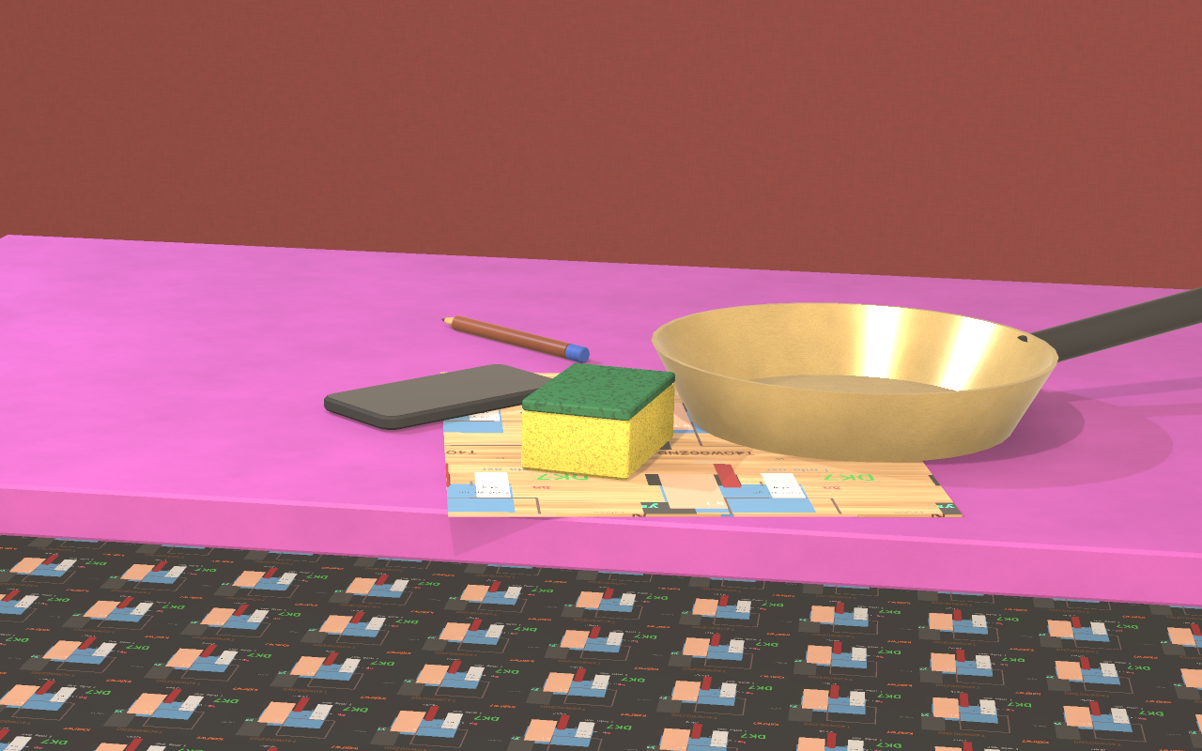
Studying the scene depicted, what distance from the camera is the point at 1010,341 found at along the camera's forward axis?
1.488 meters

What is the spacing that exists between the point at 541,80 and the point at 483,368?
112.28 inches

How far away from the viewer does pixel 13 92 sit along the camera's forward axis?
4.769 metres

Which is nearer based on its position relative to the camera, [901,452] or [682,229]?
[901,452]

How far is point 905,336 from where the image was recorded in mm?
1538

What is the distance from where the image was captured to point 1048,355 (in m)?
1.436

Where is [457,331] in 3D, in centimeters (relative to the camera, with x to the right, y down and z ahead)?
(-9.8, -3.0, 165.7)

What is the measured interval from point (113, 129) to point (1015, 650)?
2106 millimetres

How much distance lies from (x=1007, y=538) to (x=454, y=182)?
10.710 feet

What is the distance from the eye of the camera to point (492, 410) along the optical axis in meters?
1.446

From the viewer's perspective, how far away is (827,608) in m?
3.748

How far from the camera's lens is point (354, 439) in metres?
1.382

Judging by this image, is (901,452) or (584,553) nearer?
(584,553)

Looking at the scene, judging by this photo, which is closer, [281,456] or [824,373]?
[281,456]

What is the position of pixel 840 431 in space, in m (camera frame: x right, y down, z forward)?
(0.133, 0.031, 1.342)

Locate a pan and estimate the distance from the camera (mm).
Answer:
[880, 365], 1537 mm

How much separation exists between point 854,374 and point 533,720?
1.814 meters

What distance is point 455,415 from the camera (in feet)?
4.677

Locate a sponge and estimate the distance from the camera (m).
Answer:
(597, 421), 1.304 m
